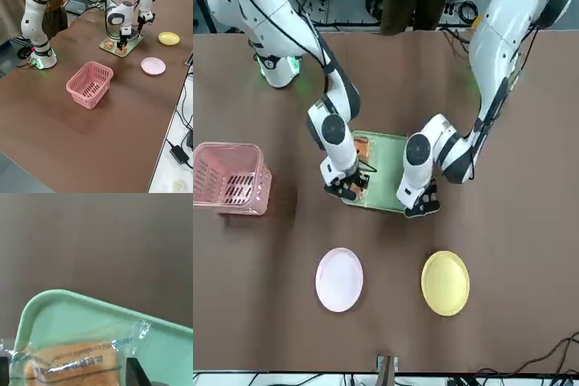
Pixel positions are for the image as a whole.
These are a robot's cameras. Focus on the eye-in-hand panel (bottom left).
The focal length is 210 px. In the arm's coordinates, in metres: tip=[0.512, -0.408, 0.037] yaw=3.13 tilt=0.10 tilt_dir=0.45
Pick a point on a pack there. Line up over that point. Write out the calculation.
Pack there: at (70, 377)
Going straight down, the gripper lands at: (73, 345)
Gap right in the picture ≈ -0.001 m
Gap up in the picture ≈ -0.024 m
Picture right, in the arm's axes = (cos(yaw), sin(yaw)) = (cos(3.13), sin(3.13)) = (-1.000, 0.012)
Picture up, in the arm's axes = (-sin(yaw), cos(yaw)) = (-0.012, -1.000)
Move = gap right · picture right + gap up · picture up = -0.001 · (-1.000, 0.012) + (-0.024) · (-0.012, -1.000) = (0.001, 0.024) m
Goal = tip + move = (0.512, -0.408) + (0.001, 0.024) = (0.513, -0.384) m
Distance to move = √(0.001² + 0.024²) = 0.024 m
Lined up before moving (within 0.02 m)? 0.024 ≥ 0.02, so no
